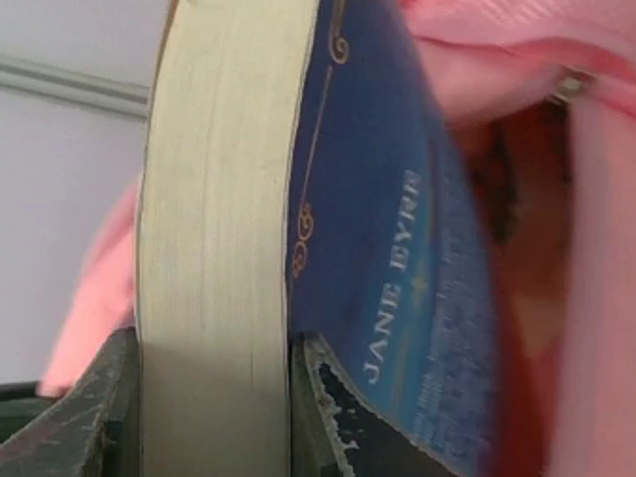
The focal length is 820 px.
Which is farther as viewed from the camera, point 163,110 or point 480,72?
point 480,72

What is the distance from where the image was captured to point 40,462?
8.4cm

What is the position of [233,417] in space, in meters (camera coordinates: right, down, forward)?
(-0.013, 0.027, 0.125)

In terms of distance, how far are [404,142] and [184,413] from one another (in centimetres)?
7.8

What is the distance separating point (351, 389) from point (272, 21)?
0.065m

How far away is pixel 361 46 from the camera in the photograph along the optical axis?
156 millimetres

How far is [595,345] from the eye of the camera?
258 millimetres

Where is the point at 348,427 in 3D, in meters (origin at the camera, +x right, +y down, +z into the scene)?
(0.003, 0.023, 0.098)

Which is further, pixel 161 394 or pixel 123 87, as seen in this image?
pixel 123 87

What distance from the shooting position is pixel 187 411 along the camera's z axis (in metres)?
0.125

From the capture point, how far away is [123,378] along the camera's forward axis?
113 mm

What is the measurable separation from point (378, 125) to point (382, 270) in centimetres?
2.9

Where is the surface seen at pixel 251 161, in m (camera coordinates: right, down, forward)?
(-0.011, -0.012, 0.131)

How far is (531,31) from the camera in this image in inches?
11.84

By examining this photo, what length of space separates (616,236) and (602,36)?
2.92 inches

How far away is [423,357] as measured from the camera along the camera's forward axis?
7.07 inches

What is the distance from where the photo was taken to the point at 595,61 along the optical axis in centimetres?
30.1

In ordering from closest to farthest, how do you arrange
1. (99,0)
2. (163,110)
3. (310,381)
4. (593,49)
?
1. (310,381)
2. (163,110)
3. (593,49)
4. (99,0)

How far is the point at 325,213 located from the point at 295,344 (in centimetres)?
2.5

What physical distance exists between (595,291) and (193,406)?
175 mm

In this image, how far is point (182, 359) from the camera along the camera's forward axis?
12.7cm

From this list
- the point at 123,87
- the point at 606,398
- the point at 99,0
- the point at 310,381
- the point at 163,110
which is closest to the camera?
the point at 310,381

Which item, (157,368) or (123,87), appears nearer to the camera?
(157,368)
